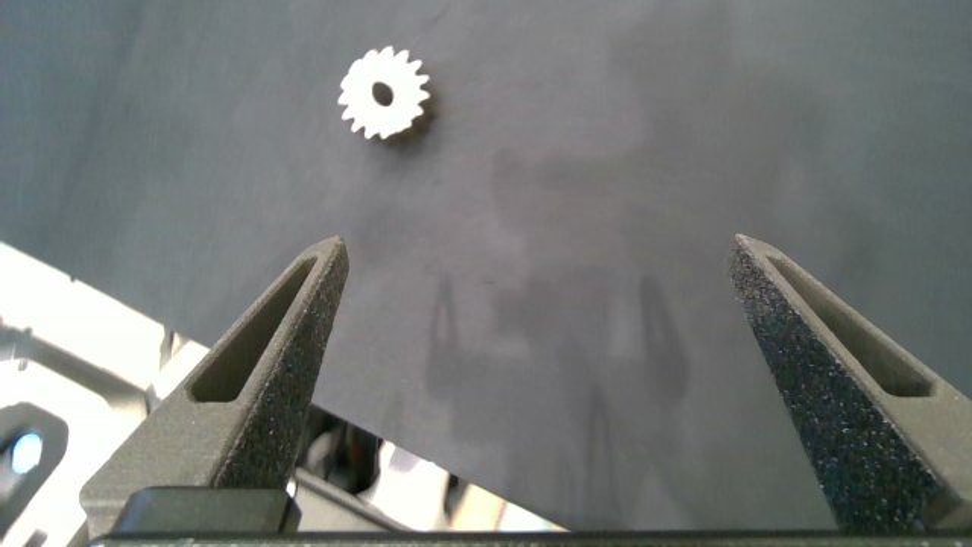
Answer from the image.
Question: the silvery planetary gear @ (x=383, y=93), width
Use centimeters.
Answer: approximately 4.2 cm

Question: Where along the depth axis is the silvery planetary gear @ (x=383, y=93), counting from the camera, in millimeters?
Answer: approximately 249 mm

